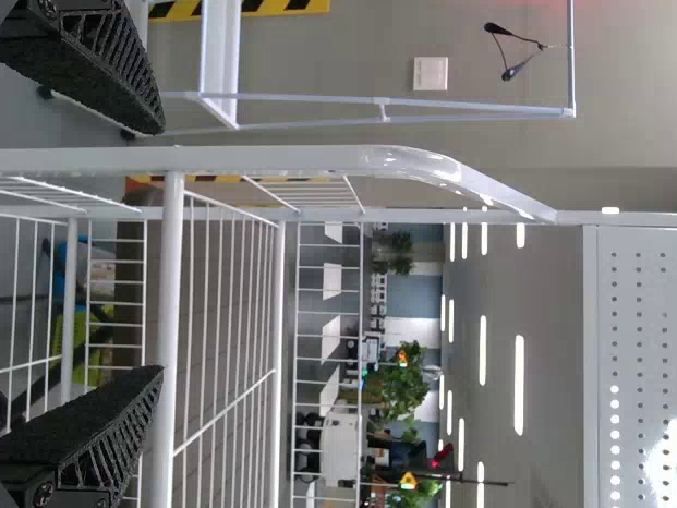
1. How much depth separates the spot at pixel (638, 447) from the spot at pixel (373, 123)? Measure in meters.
1.08 metres
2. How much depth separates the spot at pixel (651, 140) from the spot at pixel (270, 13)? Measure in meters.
0.22 metres
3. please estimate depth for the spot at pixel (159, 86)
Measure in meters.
1.68 metres
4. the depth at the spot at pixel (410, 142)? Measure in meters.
1.51 metres
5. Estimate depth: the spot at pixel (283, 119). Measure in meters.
1.59 metres
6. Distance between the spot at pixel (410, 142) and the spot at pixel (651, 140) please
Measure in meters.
0.79 metres
